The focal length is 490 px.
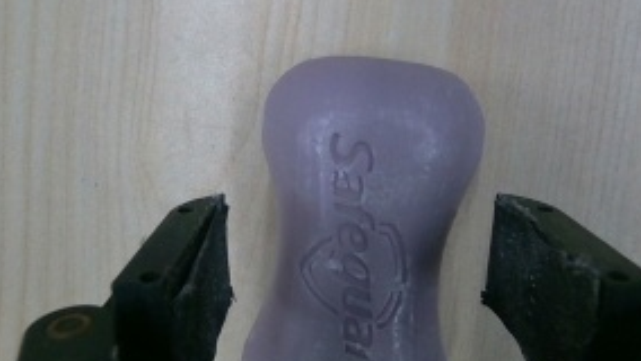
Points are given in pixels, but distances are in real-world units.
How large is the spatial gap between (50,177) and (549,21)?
14.3 centimetres

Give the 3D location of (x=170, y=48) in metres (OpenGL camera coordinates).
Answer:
(-0.041, 0.036, -0.135)

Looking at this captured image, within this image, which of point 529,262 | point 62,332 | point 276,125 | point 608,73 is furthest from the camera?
point 608,73

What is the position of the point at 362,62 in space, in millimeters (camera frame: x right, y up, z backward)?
(9, 26, -110)

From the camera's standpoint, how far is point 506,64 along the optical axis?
5.17 inches

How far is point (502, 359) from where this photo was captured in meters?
0.14

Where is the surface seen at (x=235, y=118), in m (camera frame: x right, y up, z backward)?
(-0.023, 0.017, -0.135)

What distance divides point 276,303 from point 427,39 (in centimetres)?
7.9

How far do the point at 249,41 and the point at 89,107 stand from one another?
4.8cm

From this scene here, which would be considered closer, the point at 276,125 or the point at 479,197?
the point at 276,125

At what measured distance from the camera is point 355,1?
0.13 meters

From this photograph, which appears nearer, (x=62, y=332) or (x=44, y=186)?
(x=62, y=332)

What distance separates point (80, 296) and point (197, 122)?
0.201 feet

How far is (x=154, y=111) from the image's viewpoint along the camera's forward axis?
0.446 feet

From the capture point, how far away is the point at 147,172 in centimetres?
13.7

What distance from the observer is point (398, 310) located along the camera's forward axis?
0.344 feet

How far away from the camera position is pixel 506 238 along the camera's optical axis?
3.76 inches

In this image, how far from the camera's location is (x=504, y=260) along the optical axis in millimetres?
96

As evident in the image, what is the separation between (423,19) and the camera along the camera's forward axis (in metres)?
0.13

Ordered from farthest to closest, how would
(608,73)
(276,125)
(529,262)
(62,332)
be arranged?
(608,73), (276,125), (529,262), (62,332)

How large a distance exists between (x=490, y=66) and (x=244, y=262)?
8.6cm

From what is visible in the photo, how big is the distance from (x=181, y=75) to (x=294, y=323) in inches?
2.91

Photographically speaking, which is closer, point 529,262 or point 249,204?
point 529,262
